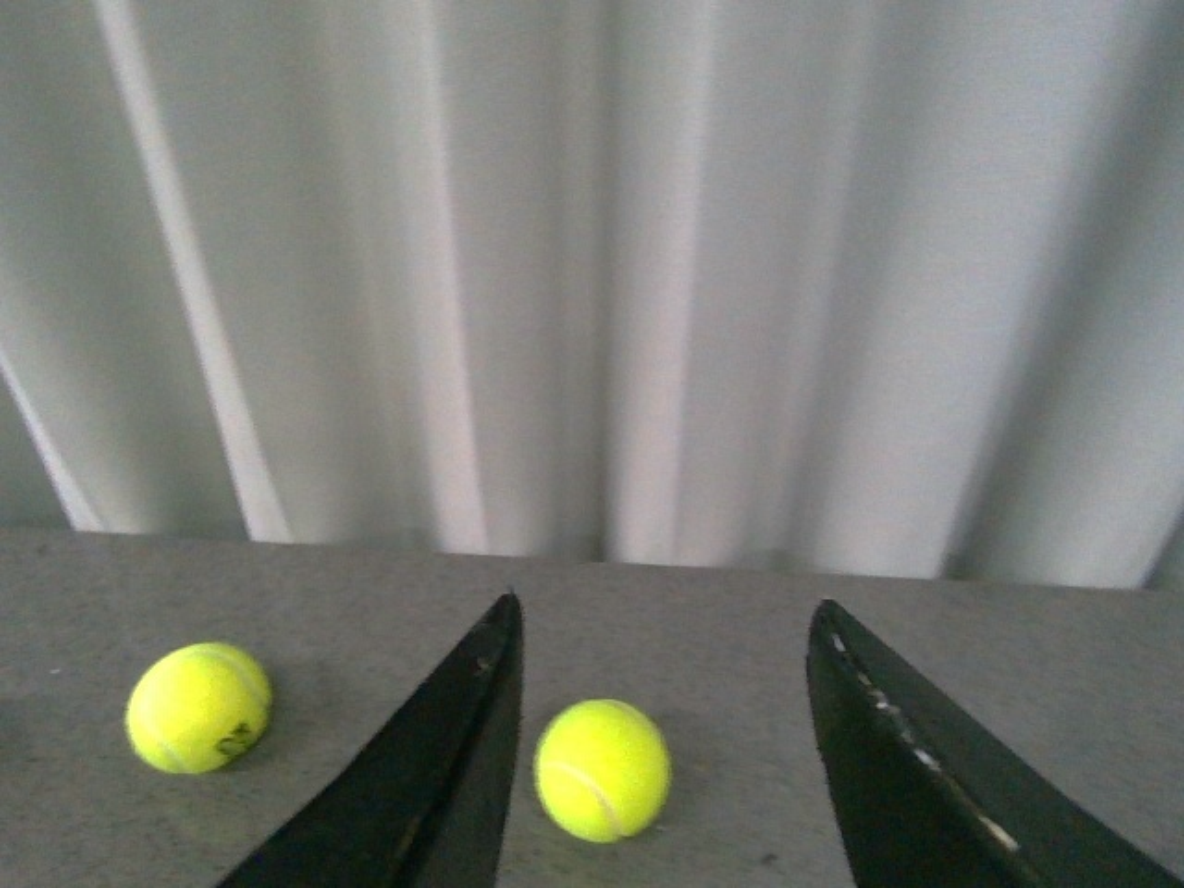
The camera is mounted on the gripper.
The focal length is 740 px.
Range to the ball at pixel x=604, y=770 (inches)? 13.8 inches
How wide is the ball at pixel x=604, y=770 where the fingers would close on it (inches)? 2.7 inches
